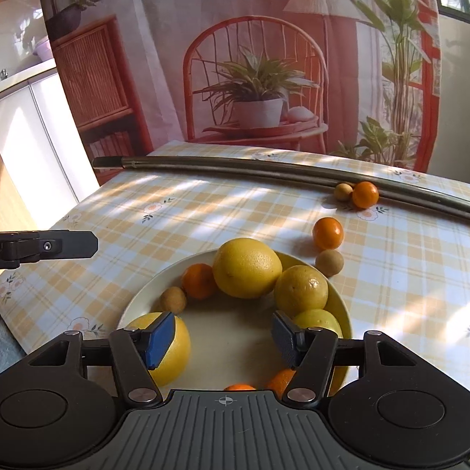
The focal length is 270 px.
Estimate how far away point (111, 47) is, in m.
0.491
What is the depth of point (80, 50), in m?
0.474
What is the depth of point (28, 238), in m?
0.171
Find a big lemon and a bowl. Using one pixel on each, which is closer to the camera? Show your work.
Big lemon: at (247, 268), depth ≈ 21.6 cm
Bowl: at (148, 286), depth ≈ 25.1 cm
Depths: 21.6 < 25.1
Closer to the camera: big lemon
